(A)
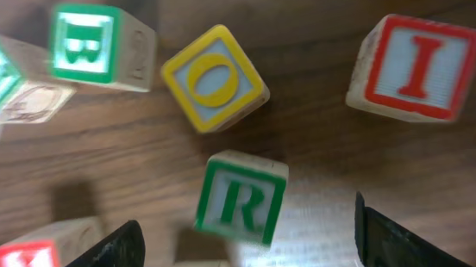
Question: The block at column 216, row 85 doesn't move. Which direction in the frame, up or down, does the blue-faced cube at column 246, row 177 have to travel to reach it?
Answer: Up.

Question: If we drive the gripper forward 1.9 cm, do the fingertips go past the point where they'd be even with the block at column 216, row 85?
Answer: No.

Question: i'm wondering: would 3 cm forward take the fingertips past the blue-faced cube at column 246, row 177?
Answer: Yes.

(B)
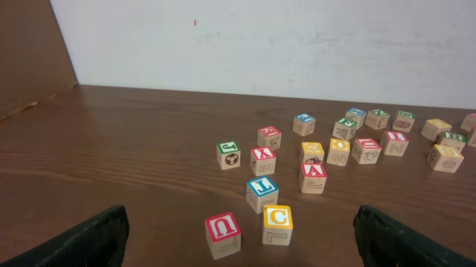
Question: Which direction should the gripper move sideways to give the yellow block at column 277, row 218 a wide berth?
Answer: Left.

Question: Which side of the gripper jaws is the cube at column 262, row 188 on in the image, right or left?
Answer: Right.

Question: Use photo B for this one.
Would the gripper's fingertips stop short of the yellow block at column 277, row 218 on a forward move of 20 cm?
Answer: No.

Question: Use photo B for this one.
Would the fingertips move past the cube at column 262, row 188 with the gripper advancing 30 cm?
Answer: Yes.

